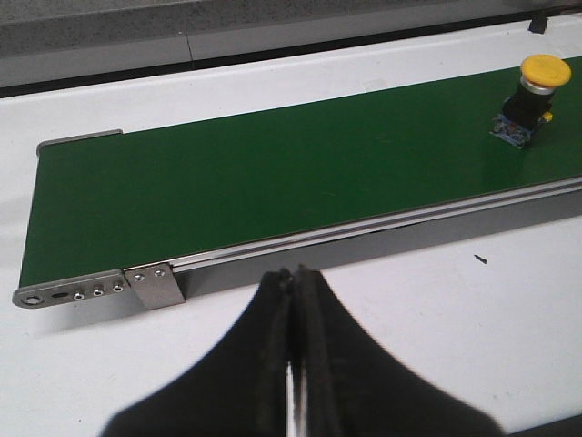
I wonder if point (242, 86) is further away from the camera than point (99, 158).
Answer: Yes
So which is further, point (399, 83) or point (495, 298)?
Answer: Point (399, 83)
If you stretched a string from point (283, 256) straight to point (242, 86), how long would it be?
Answer: 0.257 metres
From this vantage point, how far off is point (42, 380)?
Answer: 0.363 metres
How long would a straight line from point (542, 278) to point (42, 380) be?
Answer: 0.438 metres
